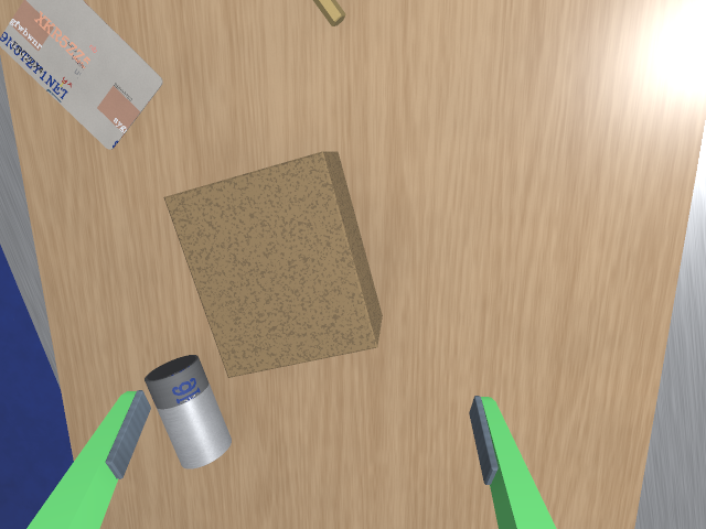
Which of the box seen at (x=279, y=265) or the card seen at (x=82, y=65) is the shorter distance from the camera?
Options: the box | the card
the box
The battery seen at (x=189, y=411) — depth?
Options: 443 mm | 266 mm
266 mm
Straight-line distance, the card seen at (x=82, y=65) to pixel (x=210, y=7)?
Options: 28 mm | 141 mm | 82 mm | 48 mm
82 mm
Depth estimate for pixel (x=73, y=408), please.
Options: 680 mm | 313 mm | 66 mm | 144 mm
313 mm
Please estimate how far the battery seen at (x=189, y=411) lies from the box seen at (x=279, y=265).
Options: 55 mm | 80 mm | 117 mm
117 mm
